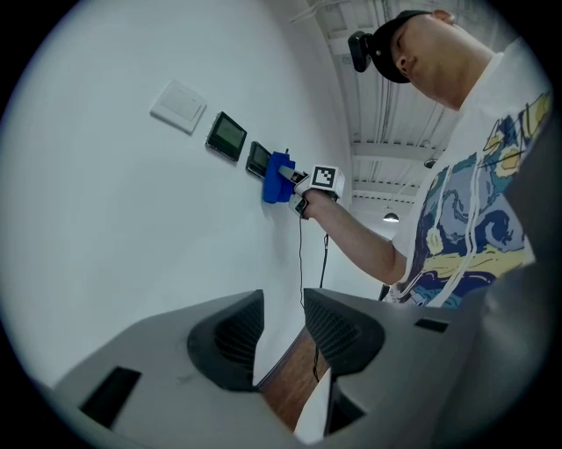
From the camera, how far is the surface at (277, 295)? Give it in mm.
525
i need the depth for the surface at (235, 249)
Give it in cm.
32.6
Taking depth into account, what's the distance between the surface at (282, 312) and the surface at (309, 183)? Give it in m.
0.616
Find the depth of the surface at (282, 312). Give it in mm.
592
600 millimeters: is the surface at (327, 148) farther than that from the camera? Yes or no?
yes
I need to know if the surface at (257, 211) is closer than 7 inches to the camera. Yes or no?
no
